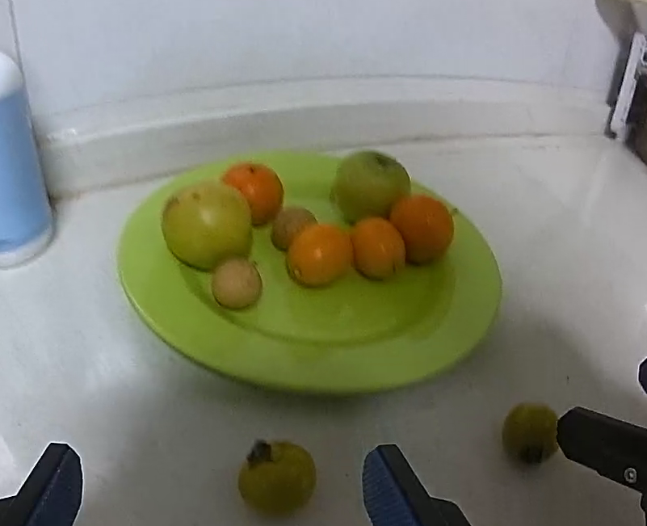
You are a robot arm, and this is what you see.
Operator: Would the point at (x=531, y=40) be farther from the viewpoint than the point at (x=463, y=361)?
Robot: Yes.
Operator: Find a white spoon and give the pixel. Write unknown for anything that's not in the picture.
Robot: unknown
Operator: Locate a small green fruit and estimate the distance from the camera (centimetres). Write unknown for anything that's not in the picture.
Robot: (x=278, y=477), 15.9 cm
